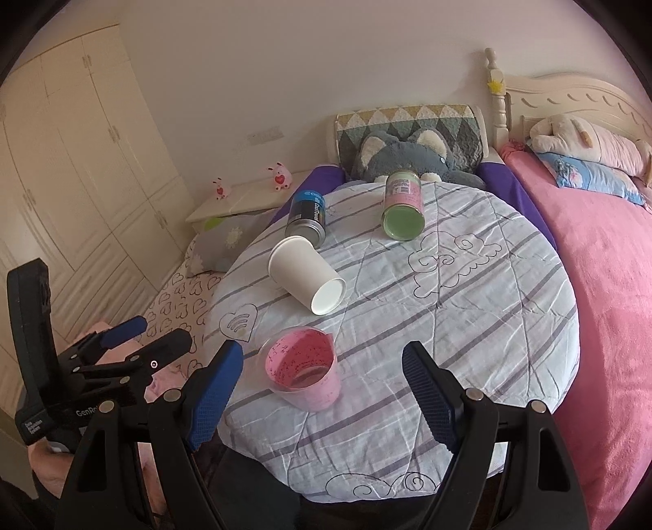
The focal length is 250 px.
Prompt: Is the point at (505, 377) nearer the camera than the point at (474, 258), or is it the reverse?
Response: point at (505, 377)

Prompt: Quick check: how far is the point at (505, 377) from the point at (161, 105)? Answer in centimeters. Leave out the unit.
Response: 226.6

Prompt: Give an estimate of the distance between the point at (474, 258) and the point at (358, 150). Answer in centimeters. Leave out the unit.
Response: 89.8

Prompt: i need the depth for the point at (161, 105)
Answer in centimeters. Leave out the unit.
Response: 127.3

Prompt: The point at (479, 356) is it farther from camera than the point at (358, 150)? Answer yes or no.
Response: No.

